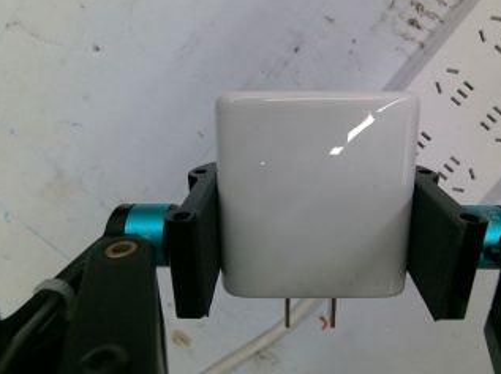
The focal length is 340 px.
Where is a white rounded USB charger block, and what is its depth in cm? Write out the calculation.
Position in the image: (316, 149)
Edges: (317, 93), (317, 297)
Apparent span = 297 - 93 = 204 px
Actual span ≈ 5.3 cm
Distance = focal length · actual span / apparent span = 340 · 5.3 / 204 = 8.8 cm
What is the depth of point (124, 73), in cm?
25.5
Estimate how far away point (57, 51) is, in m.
0.26
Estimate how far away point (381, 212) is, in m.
0.09
